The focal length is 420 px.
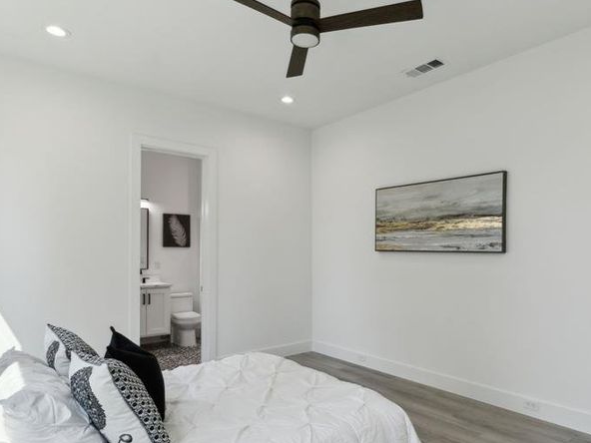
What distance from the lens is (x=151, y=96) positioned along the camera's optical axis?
4472mm

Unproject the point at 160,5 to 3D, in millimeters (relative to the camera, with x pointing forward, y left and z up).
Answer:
(2986, 870, 1407)

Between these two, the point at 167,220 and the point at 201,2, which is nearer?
the point at 201,2

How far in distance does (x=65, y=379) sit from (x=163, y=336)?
14.1 ft

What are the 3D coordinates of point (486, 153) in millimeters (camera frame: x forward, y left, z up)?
(3643, -1695, 599)

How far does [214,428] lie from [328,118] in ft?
13.5

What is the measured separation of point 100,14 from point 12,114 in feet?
4.35

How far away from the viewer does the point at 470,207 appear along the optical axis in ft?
12.1

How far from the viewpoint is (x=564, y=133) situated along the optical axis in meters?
3.12

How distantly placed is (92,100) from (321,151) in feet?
8.51

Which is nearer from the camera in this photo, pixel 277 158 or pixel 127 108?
pixel 127 108

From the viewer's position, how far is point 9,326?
363 cm

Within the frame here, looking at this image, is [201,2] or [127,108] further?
[127,108]

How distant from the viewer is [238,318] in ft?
16.0

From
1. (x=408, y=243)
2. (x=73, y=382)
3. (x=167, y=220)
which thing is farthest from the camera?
(x=167, y=220)

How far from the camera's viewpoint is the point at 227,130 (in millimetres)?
4956

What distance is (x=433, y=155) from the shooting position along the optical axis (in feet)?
13.5

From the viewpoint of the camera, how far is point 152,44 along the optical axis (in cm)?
351

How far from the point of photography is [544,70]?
3270 millimetres

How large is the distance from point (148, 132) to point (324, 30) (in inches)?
98.4

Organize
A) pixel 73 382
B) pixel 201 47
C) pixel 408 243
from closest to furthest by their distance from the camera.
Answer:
pixel 73 382 < pixel 201 47 < pixel 408 243

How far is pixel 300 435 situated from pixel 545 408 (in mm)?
2431

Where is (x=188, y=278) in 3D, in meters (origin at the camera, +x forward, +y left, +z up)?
(6.65, 1.62, -0.90)
